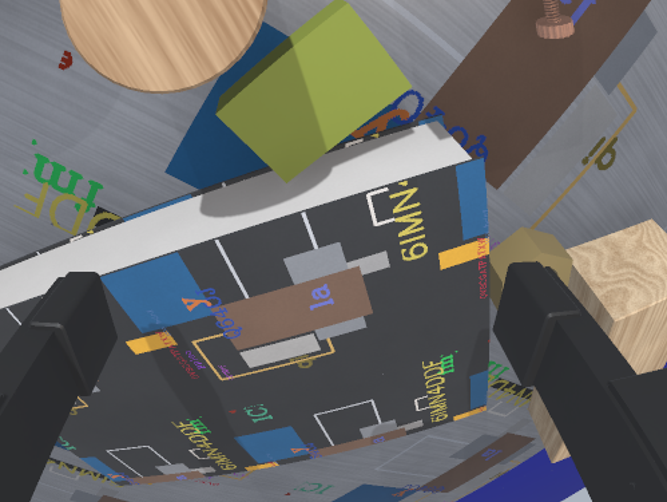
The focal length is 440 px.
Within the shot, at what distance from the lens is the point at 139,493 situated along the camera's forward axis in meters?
0.276

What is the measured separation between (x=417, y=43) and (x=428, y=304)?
79 mm

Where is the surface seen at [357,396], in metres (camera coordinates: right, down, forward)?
(0.010, 0.056, 0.165)

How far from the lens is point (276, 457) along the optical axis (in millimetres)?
189

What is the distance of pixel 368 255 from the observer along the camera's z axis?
0.122 metres

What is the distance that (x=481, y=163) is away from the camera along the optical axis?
0.109 meters

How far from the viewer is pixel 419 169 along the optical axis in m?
0.114

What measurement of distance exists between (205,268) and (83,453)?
0.453ft

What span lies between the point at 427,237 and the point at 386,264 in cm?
1.4

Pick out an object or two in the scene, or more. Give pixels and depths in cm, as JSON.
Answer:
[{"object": "nut", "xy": [525, 251], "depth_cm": 15.8}, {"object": "book", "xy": [273, 312], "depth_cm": 13.0}, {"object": "bolt", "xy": [554, 20], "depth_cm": 10.9}, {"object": "block", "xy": [312, 90], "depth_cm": 10.7}]

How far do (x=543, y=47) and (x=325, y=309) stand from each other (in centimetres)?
10.8

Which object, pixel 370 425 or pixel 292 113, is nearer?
pixel 292 113

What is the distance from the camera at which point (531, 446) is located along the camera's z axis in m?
0.313

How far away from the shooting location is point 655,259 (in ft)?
0.521

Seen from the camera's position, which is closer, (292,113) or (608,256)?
(292,113)

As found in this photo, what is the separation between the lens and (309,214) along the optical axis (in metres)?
0.111

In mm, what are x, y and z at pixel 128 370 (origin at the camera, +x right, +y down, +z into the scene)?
(-70, 42, 139)
